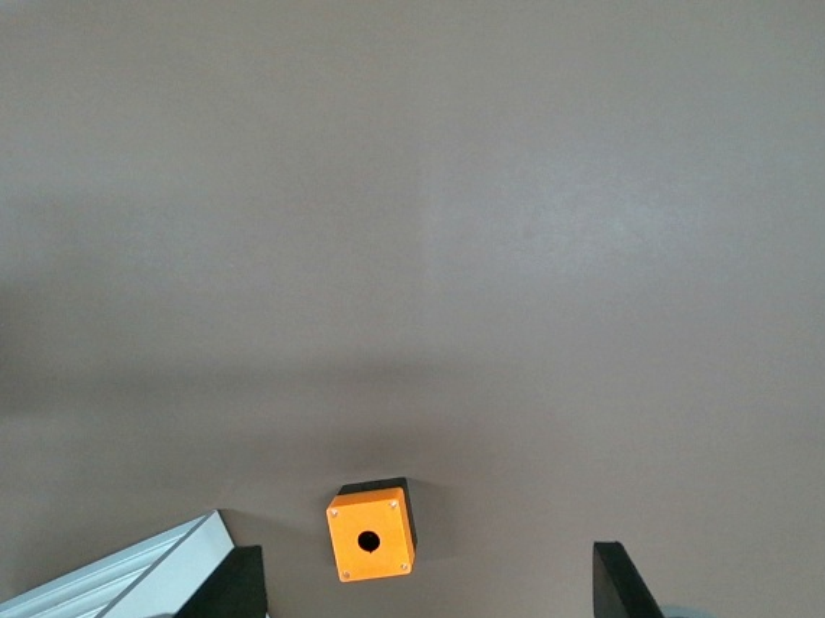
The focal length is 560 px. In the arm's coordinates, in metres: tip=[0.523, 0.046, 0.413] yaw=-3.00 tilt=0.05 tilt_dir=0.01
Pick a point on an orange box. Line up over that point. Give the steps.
Orange box: pixel (370, 534)
Spot straight below the gripper: (473, 361)
Error right in the picture ≈ -0.103 m
Error up in the picture ≈ -0.169 m
Picture right, in the arm's axes = (cos(yaw), sin(yaw)) = (cos(-3.00), sin(-3.00)) = (-0.990, -0.141)
Picture up, in the arm's axes = (-sin(yaw), cos(yaw)) = (0.141, -0.990)
Move = error right × picture right + error up × picture up = -0.103 × (-0.990, -0.141) + (-0.169) × (0.141, -0.990) = (0.078, 0.182) m
New position = tip + move = (0.523, 0.046) + (0.078, 0.182) = (0.601, 0.228) m
Distance to move = √(0.078² + 0.182²) = 0.198 m
Already lined up (within 0.02 m)? 0.198 ≥ 0.02, so no
